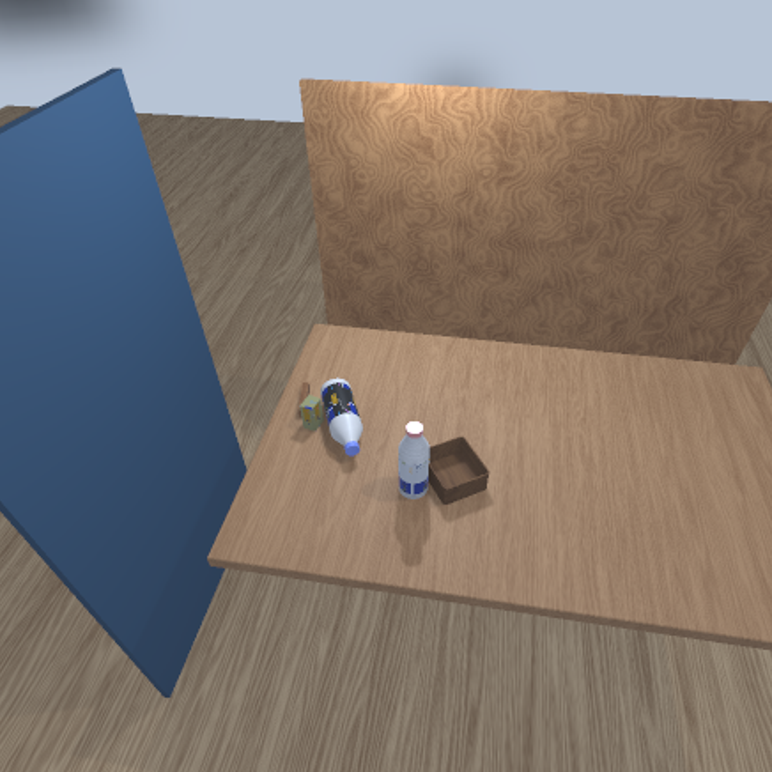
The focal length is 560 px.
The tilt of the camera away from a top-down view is 48°.
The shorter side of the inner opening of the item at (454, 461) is 93 millimeters.
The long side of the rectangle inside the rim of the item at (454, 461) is 104 millimeters.
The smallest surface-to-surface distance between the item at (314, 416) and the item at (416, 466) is 233 millimeters.
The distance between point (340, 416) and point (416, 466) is 225 millimeters.
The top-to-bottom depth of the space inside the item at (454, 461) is 47 millimeters.
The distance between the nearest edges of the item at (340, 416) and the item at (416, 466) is 101 millimeters.
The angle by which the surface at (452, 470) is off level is 0°.
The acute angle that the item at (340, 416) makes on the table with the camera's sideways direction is 76°.
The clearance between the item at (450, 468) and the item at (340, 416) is 125 millimeters.
